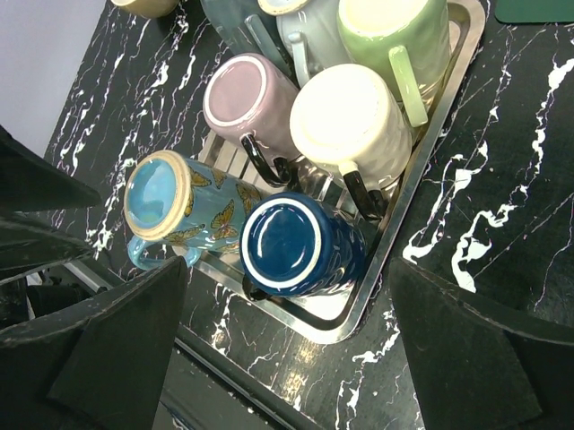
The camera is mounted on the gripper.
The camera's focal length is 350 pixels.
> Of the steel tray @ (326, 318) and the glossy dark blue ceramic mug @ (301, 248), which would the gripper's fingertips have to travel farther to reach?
steel tray
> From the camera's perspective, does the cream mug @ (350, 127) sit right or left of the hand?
right
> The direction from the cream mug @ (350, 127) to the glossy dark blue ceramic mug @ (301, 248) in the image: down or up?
down
